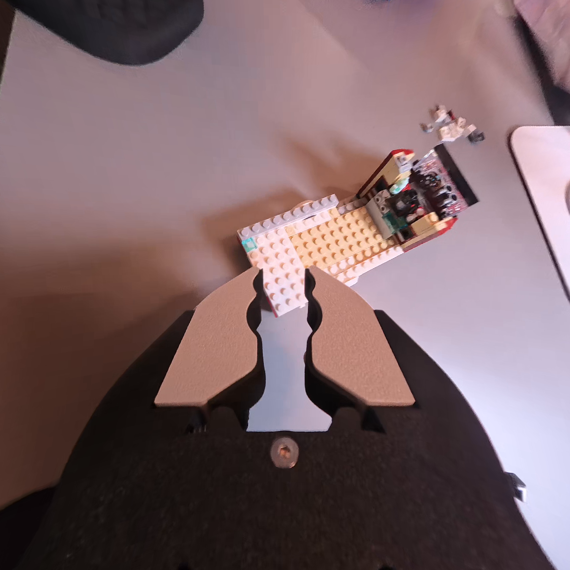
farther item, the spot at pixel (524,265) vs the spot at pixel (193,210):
The spot at pixel (524,265)
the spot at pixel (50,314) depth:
15.4 centimeters
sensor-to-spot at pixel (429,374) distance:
7.0 centimeters
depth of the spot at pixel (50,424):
14.2 centimeters
